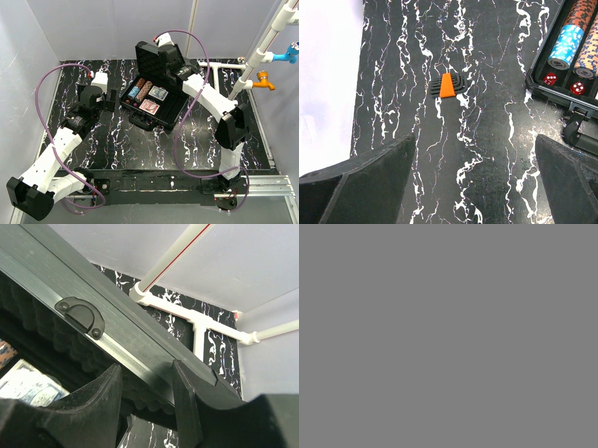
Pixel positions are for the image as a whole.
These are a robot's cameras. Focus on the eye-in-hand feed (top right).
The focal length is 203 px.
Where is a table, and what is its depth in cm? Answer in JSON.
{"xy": [483, 140], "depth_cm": 37.7}
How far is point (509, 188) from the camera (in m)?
0.35
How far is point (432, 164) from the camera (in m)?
0.39
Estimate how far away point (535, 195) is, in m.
0.34
